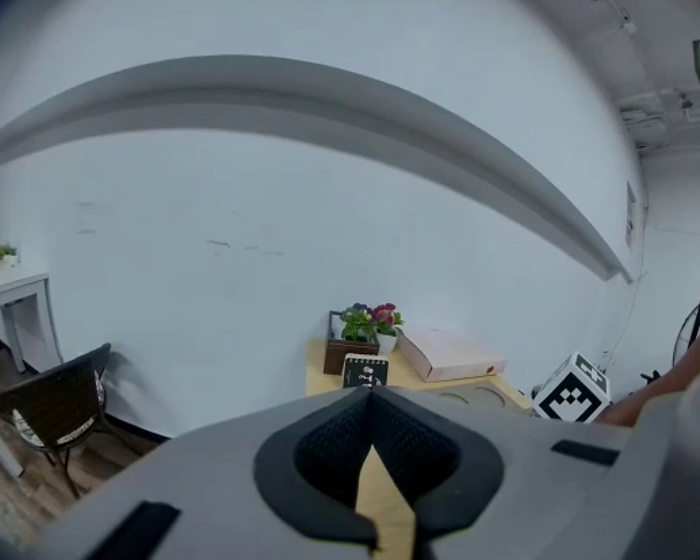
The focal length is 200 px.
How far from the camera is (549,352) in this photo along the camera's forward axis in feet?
3.052

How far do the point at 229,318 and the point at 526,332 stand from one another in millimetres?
1343

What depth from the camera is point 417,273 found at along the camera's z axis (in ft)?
2.220

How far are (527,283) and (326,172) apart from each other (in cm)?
100.5

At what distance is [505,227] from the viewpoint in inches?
27.87

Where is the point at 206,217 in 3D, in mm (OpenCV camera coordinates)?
(-429, -189, 539)

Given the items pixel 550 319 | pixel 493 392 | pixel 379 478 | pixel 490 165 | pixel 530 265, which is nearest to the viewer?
pixel 379 478

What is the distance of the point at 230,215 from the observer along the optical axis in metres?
0.552

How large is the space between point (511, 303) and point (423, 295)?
497 millimetres

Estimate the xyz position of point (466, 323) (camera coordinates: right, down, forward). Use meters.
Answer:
(0.478, 0.181, 0.751)

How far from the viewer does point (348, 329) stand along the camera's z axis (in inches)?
19.91

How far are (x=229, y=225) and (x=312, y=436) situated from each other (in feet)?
2.092

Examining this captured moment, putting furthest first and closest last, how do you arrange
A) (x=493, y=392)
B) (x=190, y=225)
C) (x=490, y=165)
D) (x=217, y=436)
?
(x=490, y=165) → (x=190, y=225) → (x=493, y=392) → (x=217, y=436)

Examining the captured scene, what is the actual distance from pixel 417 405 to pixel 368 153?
2.219 ft

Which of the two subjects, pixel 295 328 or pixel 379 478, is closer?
pixel 379 478

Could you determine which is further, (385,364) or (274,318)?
(274,318)

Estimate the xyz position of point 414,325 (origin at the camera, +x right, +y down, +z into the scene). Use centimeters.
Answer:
(23.6, 16.6, 70.9)

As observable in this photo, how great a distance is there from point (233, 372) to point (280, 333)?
235 mm

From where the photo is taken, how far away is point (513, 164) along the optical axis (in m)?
0.547

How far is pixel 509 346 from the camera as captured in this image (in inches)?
32.72

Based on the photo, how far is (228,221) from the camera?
553 mm

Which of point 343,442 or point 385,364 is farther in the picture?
point 385,364

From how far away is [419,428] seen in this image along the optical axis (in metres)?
0.067
